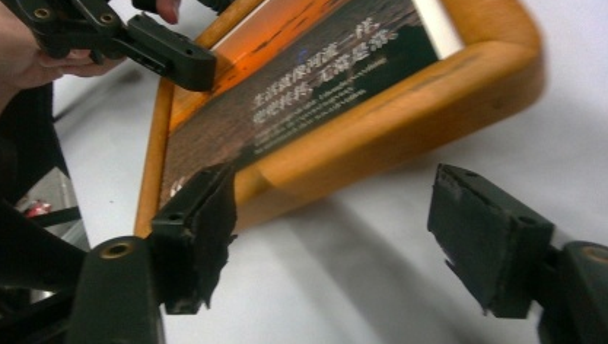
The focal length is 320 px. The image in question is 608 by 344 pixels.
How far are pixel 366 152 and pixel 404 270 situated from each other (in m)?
0.049

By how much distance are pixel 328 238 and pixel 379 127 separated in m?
0.058

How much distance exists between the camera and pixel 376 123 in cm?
9.3

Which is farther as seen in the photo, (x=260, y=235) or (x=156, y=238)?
(x=260, y=235)

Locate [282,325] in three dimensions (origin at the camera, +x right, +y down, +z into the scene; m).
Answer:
(-0.009, 0.061, 0.125)

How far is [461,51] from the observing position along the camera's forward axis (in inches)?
3.43

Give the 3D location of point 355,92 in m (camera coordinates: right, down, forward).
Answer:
(0.017, -0.027, 0.108)

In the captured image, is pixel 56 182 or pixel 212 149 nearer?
pixel 212 149

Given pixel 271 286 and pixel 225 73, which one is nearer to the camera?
pixel 271 286

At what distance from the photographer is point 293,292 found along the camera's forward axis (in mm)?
129

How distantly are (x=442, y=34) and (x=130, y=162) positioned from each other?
0.663 feet

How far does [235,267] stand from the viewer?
5.73 inches

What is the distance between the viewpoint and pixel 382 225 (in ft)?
0.412

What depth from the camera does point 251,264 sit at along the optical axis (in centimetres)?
14.2

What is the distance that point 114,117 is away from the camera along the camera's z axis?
249 mm

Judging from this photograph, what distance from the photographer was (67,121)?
11.08 inches

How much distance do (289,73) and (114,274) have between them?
10.3cm

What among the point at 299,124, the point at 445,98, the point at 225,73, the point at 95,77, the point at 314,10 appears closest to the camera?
the point at 445,98

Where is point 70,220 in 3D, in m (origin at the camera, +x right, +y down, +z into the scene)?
(-0.898, 0.188, 1.204)

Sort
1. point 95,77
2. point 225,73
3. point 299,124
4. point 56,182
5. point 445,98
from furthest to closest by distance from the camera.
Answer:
point 56,182 → point 95,77 → point 225,73 → point 299,124 → point 445,98

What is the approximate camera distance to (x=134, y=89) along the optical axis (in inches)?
10.06

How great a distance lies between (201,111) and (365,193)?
3.74 inches

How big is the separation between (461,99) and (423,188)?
4.8cm
